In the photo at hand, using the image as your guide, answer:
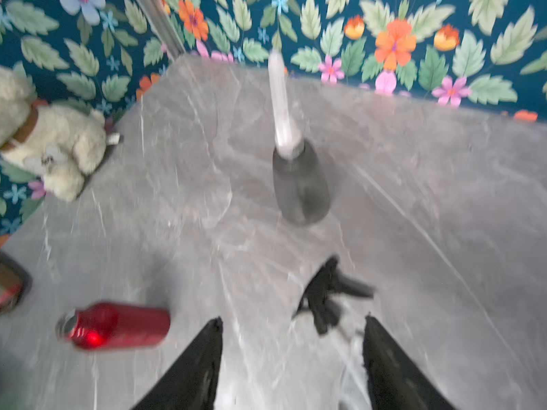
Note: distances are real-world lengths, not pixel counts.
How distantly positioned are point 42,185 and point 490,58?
91.3 centimetres

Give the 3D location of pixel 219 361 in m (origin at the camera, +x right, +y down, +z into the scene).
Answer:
(-0.024, 0.067, 0.108)

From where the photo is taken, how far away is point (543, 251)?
286 millimetres

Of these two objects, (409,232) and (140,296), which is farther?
(140,296)

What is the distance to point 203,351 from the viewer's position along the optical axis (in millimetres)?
87

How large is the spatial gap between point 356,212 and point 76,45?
67.2cm

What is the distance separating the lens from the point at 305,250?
0.35 meters

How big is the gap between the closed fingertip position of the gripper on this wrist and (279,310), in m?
0.24

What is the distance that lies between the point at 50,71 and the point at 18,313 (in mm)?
436

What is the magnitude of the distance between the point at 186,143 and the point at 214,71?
0.23 meters

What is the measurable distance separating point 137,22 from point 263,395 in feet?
2.61

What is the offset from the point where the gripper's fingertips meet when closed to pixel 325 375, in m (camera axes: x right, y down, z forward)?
(0.058, 0.145, 0.185)

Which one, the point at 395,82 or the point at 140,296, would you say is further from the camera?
the point at 395,82

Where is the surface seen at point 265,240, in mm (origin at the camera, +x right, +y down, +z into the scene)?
(-11, 52, 373)

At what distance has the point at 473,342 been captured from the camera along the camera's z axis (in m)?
0.26

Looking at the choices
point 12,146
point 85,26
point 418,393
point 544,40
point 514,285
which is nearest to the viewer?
point 418,393

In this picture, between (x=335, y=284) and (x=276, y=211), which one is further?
(x=276, y=211)

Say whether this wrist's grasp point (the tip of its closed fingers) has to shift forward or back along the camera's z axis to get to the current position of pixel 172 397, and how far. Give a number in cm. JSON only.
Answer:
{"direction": "back", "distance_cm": 2.8}

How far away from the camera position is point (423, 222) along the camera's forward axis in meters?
0.33

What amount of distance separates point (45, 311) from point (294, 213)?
0.43 metres

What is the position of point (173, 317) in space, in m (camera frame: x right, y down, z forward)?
(-0.146, 0.153, 0.349)

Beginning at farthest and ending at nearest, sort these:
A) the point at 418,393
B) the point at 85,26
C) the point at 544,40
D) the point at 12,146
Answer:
the point at 85,26, the point at 12,146, the point at 544,40, the point at 418,393

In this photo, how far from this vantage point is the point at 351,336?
0.29 m

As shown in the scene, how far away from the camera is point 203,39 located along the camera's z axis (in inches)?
24.19

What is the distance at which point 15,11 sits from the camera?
436 millimetres

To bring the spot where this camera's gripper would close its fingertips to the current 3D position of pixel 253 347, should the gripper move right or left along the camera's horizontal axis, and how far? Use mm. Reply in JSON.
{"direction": "left", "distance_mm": 32}

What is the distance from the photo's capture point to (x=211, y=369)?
9.7cm
